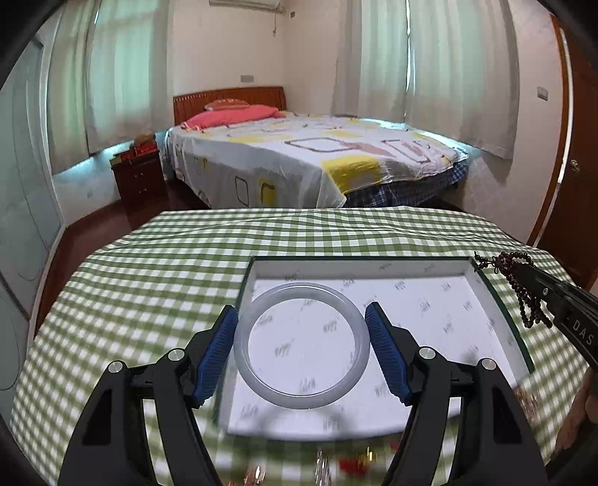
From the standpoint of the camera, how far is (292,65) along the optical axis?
6.811 feet

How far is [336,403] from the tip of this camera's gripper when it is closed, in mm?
116

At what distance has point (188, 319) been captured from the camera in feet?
0.809

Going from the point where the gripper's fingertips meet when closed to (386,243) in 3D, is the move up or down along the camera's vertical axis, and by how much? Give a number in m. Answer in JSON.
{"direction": "up", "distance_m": 0.045}

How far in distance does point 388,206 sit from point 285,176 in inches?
13.61

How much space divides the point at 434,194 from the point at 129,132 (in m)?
2.465

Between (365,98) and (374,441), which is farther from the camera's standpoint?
(365,98)

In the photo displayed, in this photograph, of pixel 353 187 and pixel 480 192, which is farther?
pixel 480 192

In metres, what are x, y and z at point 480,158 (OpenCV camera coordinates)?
(1.282, -0.658, 1.175)

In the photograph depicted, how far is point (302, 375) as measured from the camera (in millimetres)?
197

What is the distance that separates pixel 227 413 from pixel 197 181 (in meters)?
1.348

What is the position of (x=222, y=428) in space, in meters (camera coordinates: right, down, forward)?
(-0.071, 0.158, 0.149)

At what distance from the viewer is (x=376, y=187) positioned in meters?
0.641

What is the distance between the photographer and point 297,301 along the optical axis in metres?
0.272

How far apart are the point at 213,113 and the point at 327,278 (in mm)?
2034

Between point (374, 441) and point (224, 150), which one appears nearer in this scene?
point (374, 441)

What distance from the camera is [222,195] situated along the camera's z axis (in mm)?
998

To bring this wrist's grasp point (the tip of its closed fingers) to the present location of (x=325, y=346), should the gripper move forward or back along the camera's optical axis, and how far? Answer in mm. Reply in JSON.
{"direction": "forward", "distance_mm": 93}

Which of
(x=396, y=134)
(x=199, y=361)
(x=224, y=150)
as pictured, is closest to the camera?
(x=199, y=361)

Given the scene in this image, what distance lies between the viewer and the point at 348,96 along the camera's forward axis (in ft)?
5.568

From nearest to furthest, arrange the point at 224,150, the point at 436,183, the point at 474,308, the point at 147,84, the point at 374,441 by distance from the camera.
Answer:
the point at 374,441 < the point at 474,308 < the point at 224,150 < the point at 436,183 < the point at 147,84

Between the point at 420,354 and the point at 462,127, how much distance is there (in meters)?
1.715

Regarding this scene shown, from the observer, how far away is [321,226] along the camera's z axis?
0.429 metres

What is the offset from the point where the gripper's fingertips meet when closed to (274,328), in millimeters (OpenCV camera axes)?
(-31, 51, 111)

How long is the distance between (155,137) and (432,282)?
223.5 centimetres

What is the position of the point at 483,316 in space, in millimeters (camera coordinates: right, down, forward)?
(252, 92, 234)

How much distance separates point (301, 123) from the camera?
52.61 inches
